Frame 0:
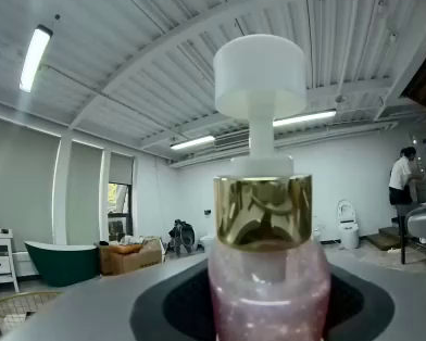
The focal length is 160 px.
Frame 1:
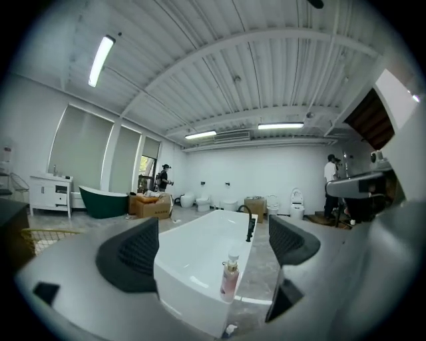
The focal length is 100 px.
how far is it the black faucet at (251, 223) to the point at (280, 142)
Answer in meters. 3.14 meters
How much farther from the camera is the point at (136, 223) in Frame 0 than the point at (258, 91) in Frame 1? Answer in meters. 2.35 meters
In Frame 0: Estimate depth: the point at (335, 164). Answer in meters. 3.04 meters
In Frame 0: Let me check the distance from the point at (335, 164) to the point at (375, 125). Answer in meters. 1.28 meters
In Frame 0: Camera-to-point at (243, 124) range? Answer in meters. 3.41 meters
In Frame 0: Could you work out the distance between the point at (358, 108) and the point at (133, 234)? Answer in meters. 5.71 meters
